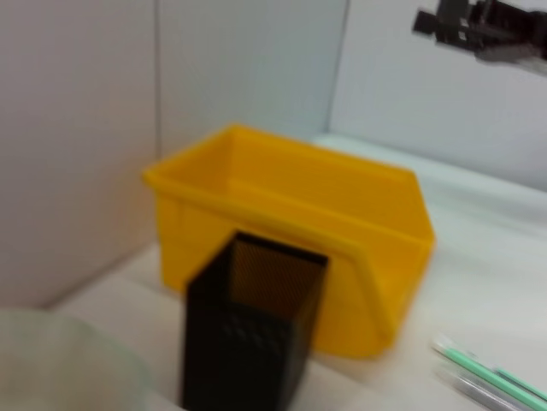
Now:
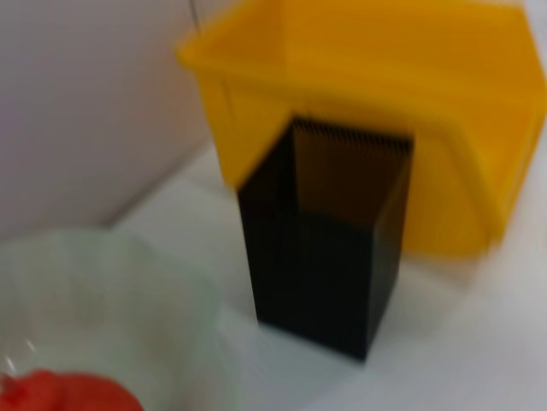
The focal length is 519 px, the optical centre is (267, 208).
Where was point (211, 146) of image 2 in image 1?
[151, 251]
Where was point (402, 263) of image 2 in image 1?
[311, 359]
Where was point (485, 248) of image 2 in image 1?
[378, 350]
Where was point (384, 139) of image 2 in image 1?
[305, 256]
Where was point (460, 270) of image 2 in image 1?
[359, 369]
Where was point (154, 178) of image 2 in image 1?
[98, 273]
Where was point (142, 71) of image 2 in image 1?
[105, 181]
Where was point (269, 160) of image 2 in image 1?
[216, 265]
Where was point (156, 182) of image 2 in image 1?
[100, 277]
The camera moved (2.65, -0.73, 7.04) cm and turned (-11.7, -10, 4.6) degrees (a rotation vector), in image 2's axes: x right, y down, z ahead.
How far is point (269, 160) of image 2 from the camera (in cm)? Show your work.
Same point in image 1: (216, 265)
Lens distortion: small
Without the rotation = (216, 265) rotated by (11.7, 10, -4.6) degrees = (308, 159)
Disparity in x = 308 - 269 = 39 px
Pixels from centre = 308 - 267 = 41 px
Depth = (focal length × move right - pixels from centre × move ahead) / disparity = (519 × 2.65 - 41 × 7.04) / 39 = (1375.35 - 288.64) / 39 = 1086.71 / 39 = 27.9 cm
